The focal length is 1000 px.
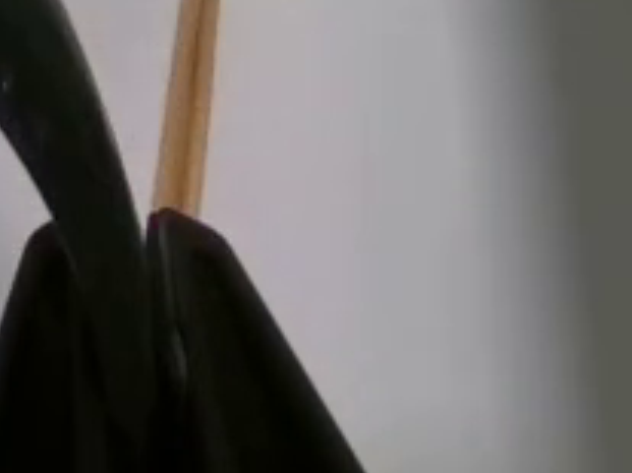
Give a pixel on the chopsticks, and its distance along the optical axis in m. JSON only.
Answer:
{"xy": [187, 65], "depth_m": 0.282}

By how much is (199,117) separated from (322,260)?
53mm

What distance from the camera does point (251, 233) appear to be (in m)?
0.28

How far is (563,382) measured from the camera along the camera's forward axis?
310 millimetres

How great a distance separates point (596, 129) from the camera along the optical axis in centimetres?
32.4

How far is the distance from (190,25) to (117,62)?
0.02 m

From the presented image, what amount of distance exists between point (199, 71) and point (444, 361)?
10.7 centimetres

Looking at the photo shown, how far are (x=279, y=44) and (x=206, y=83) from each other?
26mm

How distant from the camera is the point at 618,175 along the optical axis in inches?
12.75

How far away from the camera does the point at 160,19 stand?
0.923 ft

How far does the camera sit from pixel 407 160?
11.92 inches

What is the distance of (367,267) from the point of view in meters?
0.29

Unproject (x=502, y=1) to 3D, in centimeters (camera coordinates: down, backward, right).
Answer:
(-6.9, -31.9, 5.2)

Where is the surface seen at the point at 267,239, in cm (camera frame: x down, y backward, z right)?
(0.1, -28.4, -1.5)

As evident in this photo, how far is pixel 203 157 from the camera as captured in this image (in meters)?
0.28
